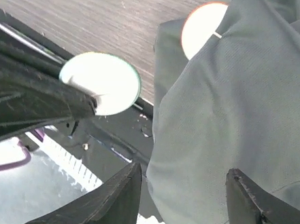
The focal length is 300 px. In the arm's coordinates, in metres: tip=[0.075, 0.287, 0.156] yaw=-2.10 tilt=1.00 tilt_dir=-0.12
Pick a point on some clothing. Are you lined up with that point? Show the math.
Clothing: at (279, 92)
Where the gripper would land, going straight down: (265, 159)
Offset right in the image ≈ 0.034 m
Offset up in the image ≈ 0.047 m
Image right, in the arm's axes = (cos(yaw), sin(yaw)) = (cos(-2.10), sin(-2.10)) = (-0.505, -0.863)
Image up, in the arm's axes = (-sin(yaw), cos(yaw)) = (0.863, -0.505)
Move = offset right × image right + offset up × image up = 0.034 × (-0.505, -0.863) + 0.047 × (0.863, -0.505) = (0.023, -0.053) m
Target = tip + move = (0.075, 0.287) + (0.023, -0.053) = (0.098, 0.234) m
Length of the move = √(0.023² + (-0.053)²) = 0.058 m
Lined up (within 0.02 m)? 0.058 ≥ 0.02, so no
